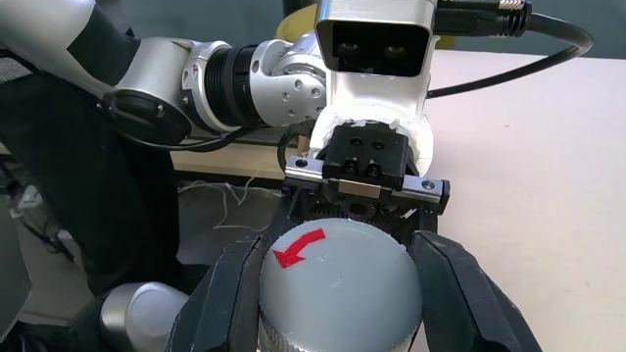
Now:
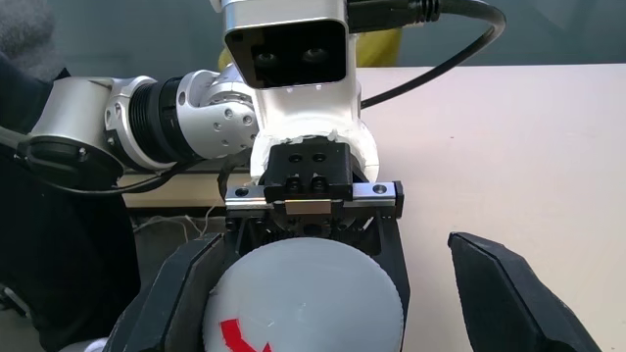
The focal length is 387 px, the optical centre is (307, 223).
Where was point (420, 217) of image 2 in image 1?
[463, 209]
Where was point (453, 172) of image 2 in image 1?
[501, 170]
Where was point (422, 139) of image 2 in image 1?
[475, 134]
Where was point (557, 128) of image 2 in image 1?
[618, 138]
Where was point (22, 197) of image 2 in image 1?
[86, 148]
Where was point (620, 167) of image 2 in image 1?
out of view
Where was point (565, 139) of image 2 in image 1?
out of view
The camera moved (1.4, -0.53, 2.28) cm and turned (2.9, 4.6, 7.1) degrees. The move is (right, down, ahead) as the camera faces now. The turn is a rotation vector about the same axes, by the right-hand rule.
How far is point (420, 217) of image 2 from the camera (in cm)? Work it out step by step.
Same point in image 1: (463, 209)
Lens distortion: small
Without the rotation = (463, 209) rotated by (-2.9, -4.6, -7.1) degrees = (426, 212)
Disparity in x = 426 - 420 = 6 px, too small to triangulate
Depth by eye ~ 38.6 cm
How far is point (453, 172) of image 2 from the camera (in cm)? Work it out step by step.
Same point in image 1: (501, 170)
Lens distortion: small
Without the rotation = (501, 170) rotated by (-2.9, -4.6, -7.1) degrees = (456, 171)
Disparity in x = 456 - 453 = 3 px, too small to triangulate
Depth by eye ~ 43.8 cm
